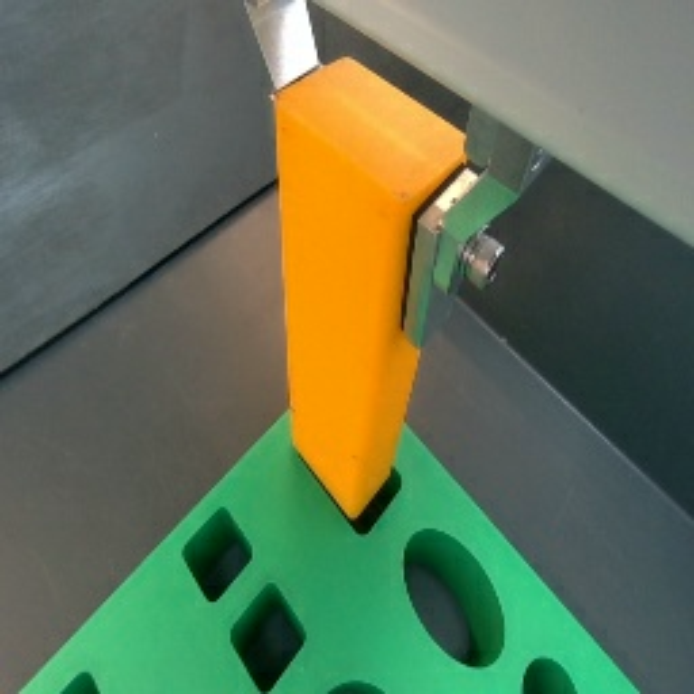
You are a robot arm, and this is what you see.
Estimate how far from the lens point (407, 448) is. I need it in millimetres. 239
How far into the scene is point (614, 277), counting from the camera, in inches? 10.8
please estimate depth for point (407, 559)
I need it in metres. 0.248
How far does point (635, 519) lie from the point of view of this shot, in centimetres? 28.1
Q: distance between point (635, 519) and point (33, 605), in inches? 14.7
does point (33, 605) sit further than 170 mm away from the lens Yes.
